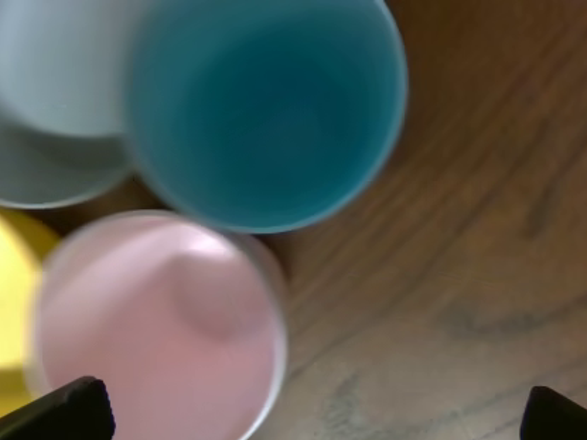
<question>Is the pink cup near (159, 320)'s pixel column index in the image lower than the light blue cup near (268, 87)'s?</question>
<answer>Yes.</answer>
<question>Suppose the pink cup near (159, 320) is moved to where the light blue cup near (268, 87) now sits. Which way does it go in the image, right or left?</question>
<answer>Right.</answer>
